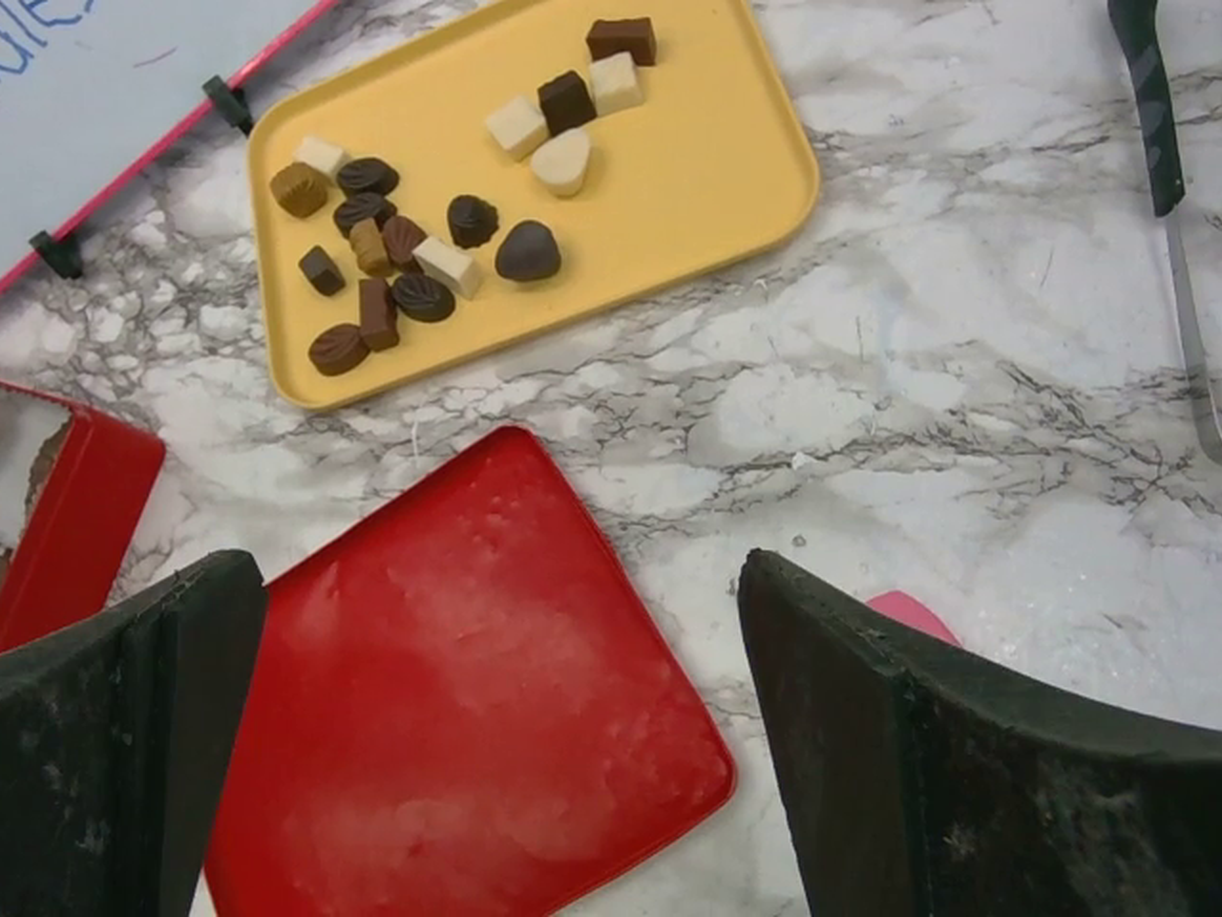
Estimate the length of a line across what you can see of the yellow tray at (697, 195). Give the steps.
Real size ≈ 30.9 cm
Opposite edges: (260, 261), (776, 72)
Size in pixels = √((776 - 260)² + (261 - 72)²) = 550 px
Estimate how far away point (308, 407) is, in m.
0.452
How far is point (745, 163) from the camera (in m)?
0.419
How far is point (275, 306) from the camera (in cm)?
48.9
